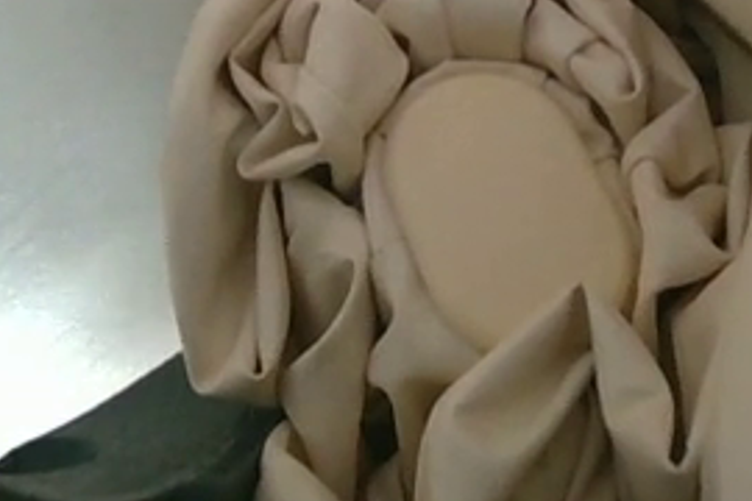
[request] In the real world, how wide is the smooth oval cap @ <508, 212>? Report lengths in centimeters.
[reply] 1.6 cm
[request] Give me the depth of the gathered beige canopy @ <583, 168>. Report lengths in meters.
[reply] 0.086 m
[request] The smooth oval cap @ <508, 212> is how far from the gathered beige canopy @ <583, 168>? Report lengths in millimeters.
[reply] 7 mm
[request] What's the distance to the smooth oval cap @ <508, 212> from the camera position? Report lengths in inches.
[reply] 3.3 in
